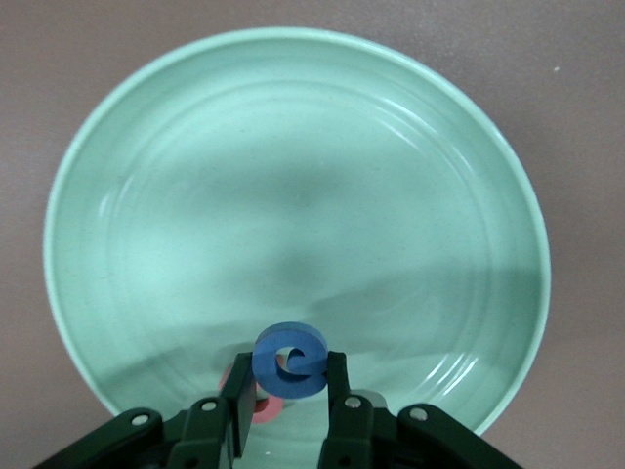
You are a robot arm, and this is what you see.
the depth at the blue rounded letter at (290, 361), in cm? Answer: 14.8
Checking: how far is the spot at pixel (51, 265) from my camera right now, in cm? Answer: 15.5
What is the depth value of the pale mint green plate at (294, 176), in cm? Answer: 15.8
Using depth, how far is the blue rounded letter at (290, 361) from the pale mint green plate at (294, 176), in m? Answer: 0.074
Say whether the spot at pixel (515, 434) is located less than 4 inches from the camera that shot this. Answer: no
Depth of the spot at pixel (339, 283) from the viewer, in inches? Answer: 6.7
